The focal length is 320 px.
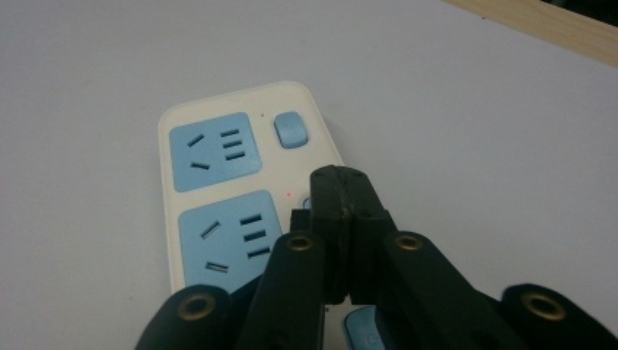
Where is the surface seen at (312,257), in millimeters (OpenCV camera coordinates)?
(1, 17, 66)

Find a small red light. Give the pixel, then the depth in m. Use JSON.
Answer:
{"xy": [289, 194], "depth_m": 0.118}

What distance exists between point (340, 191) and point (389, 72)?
138 mm

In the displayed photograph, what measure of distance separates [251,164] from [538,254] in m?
0.128

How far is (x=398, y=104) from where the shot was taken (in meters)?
0.185

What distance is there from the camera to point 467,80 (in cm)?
19.5

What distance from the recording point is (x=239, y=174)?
0.123 m

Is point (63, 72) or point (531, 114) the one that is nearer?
point (531, 114)

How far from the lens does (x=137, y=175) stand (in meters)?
0.158

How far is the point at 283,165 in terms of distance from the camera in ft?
0.412

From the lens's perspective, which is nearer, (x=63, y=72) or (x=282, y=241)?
(x=282, y=241)

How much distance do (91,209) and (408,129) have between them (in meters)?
0.165

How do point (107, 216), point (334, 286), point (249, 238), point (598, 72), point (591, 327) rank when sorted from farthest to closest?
point (598, 72) → point (107, 216) → point (249, 238) → point (334, 286) → point (591, 327)

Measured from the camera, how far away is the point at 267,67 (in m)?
0.203

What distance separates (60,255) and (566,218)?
226 mm

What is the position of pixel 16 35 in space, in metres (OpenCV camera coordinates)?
(-0.207, -0.099, 0.224)

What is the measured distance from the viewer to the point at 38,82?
0.197 m

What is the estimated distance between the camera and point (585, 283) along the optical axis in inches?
5.05
